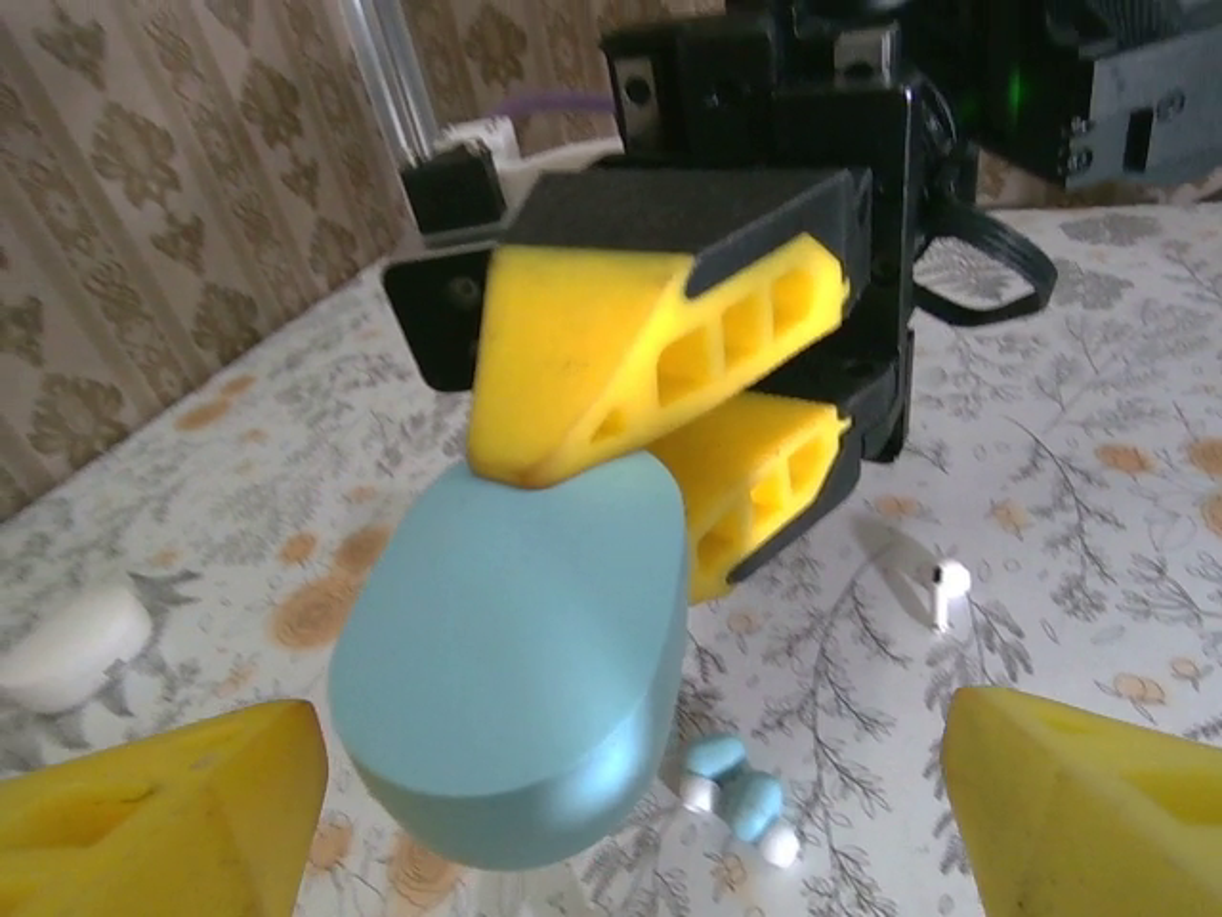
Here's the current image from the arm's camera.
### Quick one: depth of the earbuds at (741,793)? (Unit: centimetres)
22.8 centimetres

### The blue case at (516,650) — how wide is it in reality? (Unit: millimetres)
41 millimetres

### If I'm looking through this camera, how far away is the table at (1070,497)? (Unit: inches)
12.5 inches

